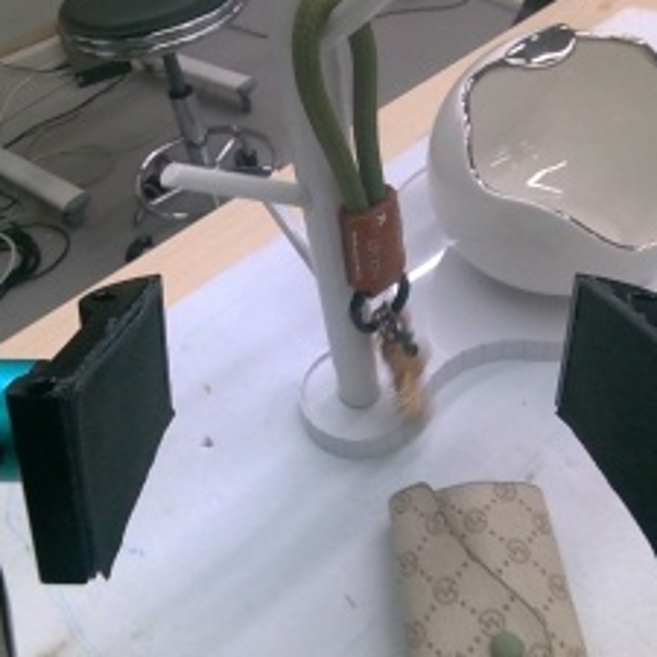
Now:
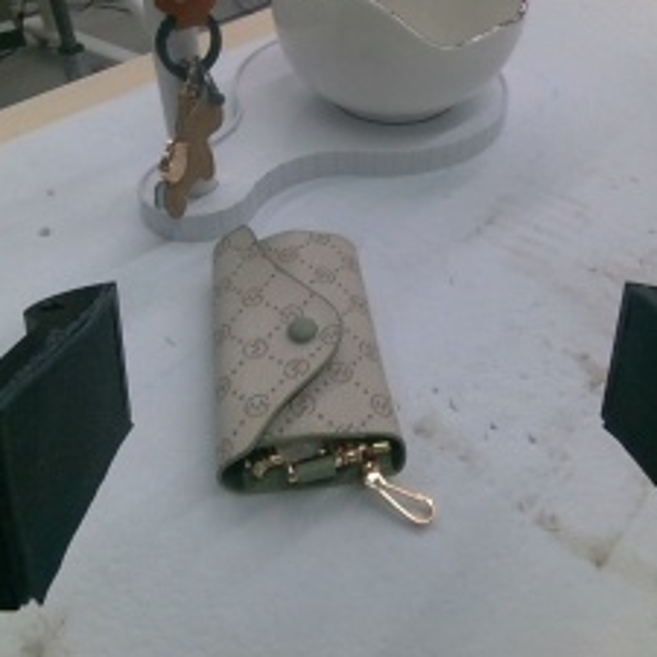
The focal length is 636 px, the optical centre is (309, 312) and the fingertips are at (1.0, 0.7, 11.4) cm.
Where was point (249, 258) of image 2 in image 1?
[435, 532]
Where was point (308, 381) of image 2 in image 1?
out of view
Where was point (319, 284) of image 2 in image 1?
[515, 567]
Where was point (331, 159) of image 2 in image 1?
[497, 347]
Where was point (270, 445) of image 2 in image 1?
out of view
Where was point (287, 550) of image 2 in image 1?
out of view
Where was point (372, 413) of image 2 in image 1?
out of view
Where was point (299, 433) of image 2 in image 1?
out of view
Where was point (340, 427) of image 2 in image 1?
out of view
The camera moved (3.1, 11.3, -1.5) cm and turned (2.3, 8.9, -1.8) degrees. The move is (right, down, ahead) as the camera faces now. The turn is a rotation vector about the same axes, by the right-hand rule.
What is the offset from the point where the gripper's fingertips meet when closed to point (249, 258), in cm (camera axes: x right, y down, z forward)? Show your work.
Same point in image 1: (435, 532)
Lens distortion: small
Corrected for the turn = (435, 532) rotated by (-2.3, -8.9, 1.8) degrees = (328, 559)
Shift in y = 559 − 258 = 301 px
Pixels from centre = 559 − 312 = 247 px
Depth = (focal length × move down − pixels from centre × move ahead) / shift = (636 × 11.3 − 247 × (-1.5)) / 301 = (7186.8 − (-370.5)) / 301 = 7557.3 / 301 = 25.1 cm
Right of the camera = (x − centre x) × depth / focal length = (249 − 309) × 25.1 / 636 = -2.4 cm
Down from the camera = (y − centre y) × depth / focal length = (258 − 312) × 25.1 / 636 = -2.1 cm
From the fingertips = (right, down, depth) − fingertips = (-2.4, -2.1, 25.1) − (1.0, 0.7, 11.4) = (-3.4, -2.8, 13.7) cm
Between the fingers? no
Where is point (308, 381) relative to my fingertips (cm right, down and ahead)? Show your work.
Same point in image 1: out of view, so can't triangulate
Depth ≈ 20.8 cm
Right of the camera = (x − centre x) × depth / focal length = (308 − 309) × 20.8 / 636 = 0.0 cm
Down from the camera = (y − centre y) × depth / focal length = (381 − 312) × 20.8 / 636 = 2.3 cm
From the fingertips = (right, down, depth) − fingertips = (0.0, 2.3, 20.8) − (1.0, 0.7, 11.4) = (-1.0, 1.6, 9.4) cm
Between the fingers? no
